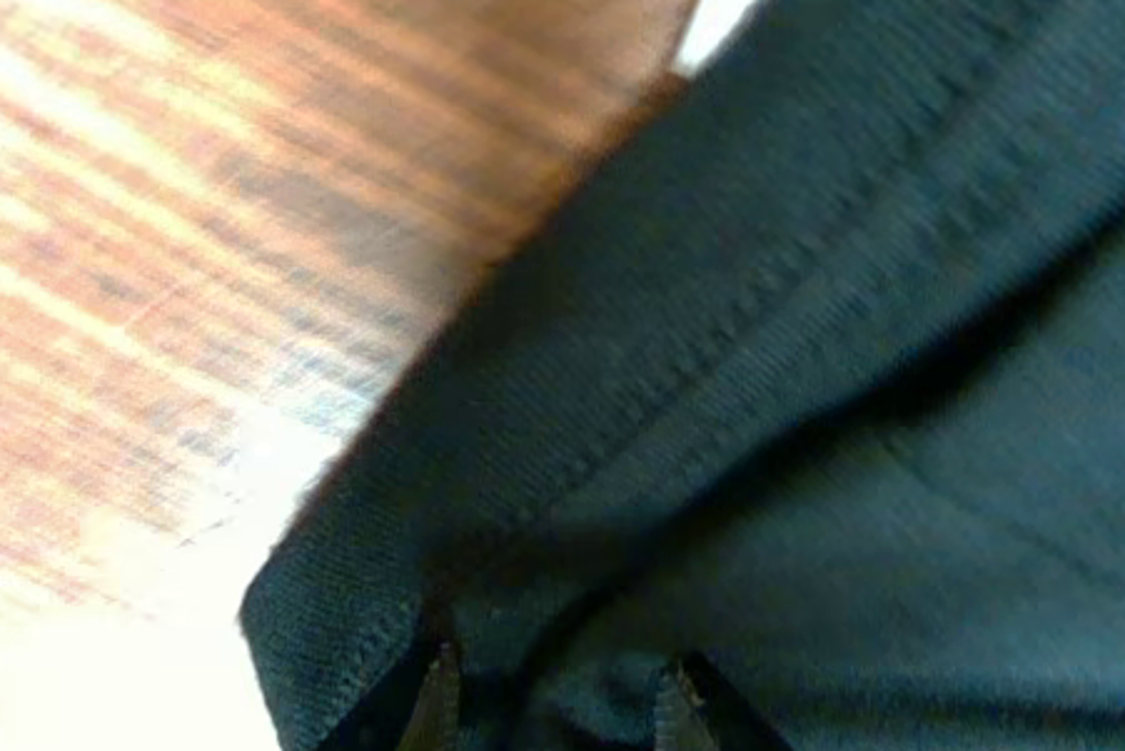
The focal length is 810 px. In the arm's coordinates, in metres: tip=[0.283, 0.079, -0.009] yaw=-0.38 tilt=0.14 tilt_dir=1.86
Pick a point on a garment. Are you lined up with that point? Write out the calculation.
Garment: at (871, 422)
Where the gripper would land: (554, 677)
Error right in the image ≈ 0.033 m
Error up in the image ≈ 0.033 m
Image right, in the arm's axes = (cos(yaw), sin(yaw)) = (cos(-0.38), sin(-0.38)) = (0.929, -0.371)
Image up, in the arm's axes = (-sin(yaw), cos(yaw)) = (0.371, 0.929)
Move = error right × image right + error up × image up = 0.033 × (0.929, -0.371) + 0.033 × (0.371, 0.929) = (0.043, 0.018) m
Goal = tip + move = (0.283, 0.079) + (0.043, 0.018) = (0.326, 0.097) m
Length of the move = √(0.043² + 0.018²) = 0.047 m
Lined up (within 0.02 m)? 0.047 ≥ 0.02, so no
